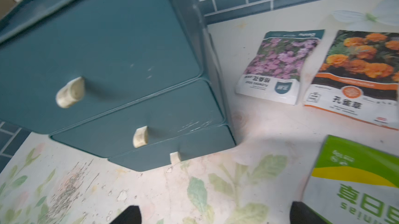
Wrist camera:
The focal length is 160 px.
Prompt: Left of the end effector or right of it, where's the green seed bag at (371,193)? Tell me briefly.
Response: My answer: right.

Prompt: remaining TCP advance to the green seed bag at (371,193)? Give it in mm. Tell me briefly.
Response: About 63 millimeters, forward only.

